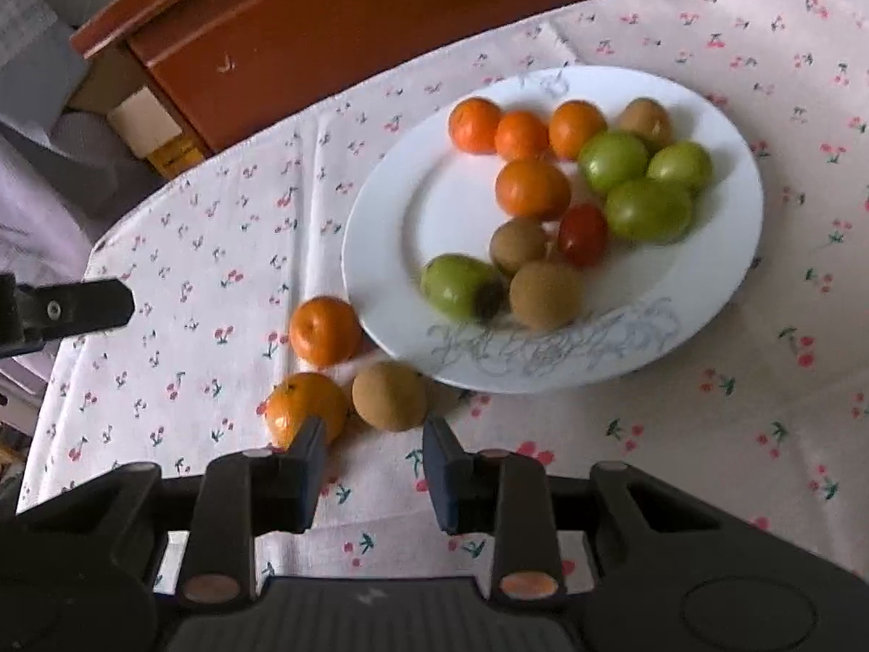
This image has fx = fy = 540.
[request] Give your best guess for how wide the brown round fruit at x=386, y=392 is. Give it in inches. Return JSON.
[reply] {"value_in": 1.1}
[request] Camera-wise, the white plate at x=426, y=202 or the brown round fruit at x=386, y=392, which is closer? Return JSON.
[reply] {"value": "brown round fruit"}
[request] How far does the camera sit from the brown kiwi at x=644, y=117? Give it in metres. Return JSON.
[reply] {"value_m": 0.212}
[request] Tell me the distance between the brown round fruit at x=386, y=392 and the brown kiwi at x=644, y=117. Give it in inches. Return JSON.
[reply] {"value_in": 6.6}
